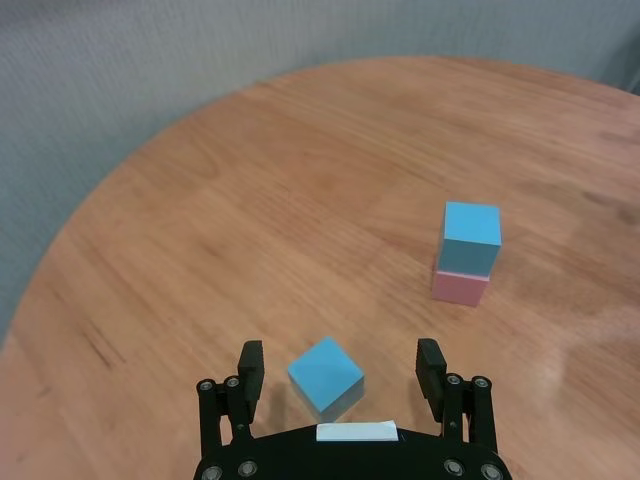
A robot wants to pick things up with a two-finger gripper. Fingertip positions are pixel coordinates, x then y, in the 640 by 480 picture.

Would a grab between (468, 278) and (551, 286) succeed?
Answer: No

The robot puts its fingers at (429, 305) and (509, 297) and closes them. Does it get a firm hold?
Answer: No

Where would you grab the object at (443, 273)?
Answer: [[418, 251], [506, 263]]

